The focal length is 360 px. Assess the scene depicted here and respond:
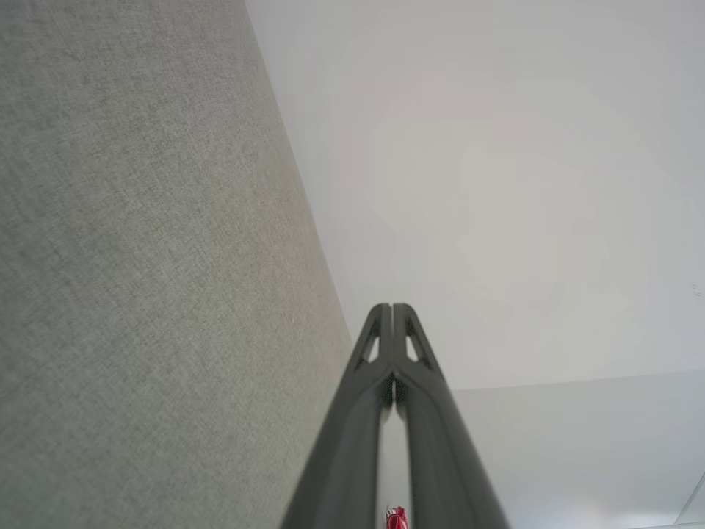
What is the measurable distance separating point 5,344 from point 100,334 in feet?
0.098

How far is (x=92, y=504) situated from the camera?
0.139 meters

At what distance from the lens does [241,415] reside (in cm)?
21.7

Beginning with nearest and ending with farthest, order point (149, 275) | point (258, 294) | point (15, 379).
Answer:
1. point (15, 379)
2. point (149, 275)
3. point (258, 294)

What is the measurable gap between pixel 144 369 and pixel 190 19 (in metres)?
0.199

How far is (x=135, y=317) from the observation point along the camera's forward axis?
161 mm

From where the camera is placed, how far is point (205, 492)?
188mm

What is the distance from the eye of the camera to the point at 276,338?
0.260 meters

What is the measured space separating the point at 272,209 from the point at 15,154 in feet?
0.525

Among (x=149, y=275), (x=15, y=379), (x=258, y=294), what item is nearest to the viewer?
(x=15, y=379)

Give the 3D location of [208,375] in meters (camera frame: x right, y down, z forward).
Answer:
(-0.073, 0.057, 0.196)

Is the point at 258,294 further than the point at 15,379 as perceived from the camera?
Yes

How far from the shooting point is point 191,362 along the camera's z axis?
186 millimetres

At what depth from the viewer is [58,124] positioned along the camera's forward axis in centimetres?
14.0

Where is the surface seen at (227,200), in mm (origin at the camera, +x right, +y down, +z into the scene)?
(-75, -39, 226)

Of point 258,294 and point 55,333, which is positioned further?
point 258,294

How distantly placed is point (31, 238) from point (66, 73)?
2.61 inches

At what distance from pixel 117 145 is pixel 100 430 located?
0.114 meters

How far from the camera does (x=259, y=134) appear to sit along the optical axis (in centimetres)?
27.2

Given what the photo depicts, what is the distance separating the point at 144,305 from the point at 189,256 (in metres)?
0.036

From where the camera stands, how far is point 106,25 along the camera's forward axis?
162mm

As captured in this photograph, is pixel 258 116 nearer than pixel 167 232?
No

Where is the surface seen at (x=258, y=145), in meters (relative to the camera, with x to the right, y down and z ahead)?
(-0.068, -0.086, 0.267)
